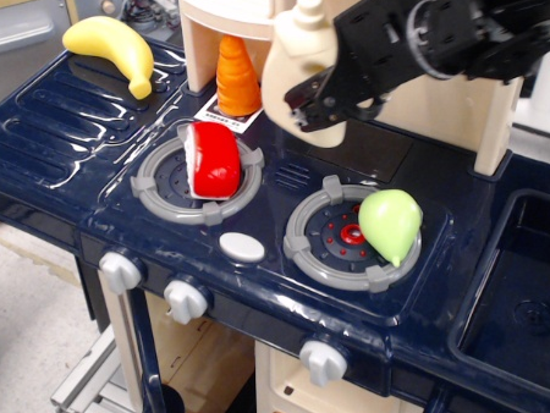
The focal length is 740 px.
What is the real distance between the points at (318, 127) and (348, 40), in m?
0.054
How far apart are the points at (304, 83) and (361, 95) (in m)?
0.036
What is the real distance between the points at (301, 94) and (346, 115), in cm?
3.9
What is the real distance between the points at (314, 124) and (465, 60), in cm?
10.2
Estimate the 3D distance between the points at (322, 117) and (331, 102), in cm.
3.4
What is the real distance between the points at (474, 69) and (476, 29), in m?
0.021
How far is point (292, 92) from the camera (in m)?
0.420
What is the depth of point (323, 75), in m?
0.395
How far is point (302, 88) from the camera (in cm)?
40.8
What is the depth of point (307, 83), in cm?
40.3
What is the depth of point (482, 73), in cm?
35.2
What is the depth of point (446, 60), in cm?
35.3
